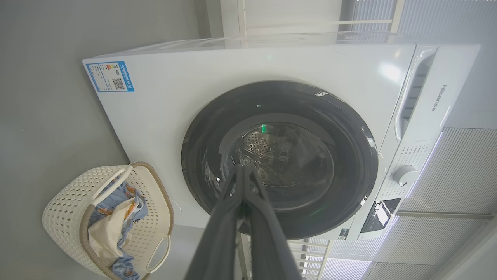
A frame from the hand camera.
Tell me how wide the dial is.
approx. 0.054 metres
What's the depth to the dial?
approx. 0.467 metres
What's the distance from my viewpoint to the cream basket?
approx. 0.356 metres
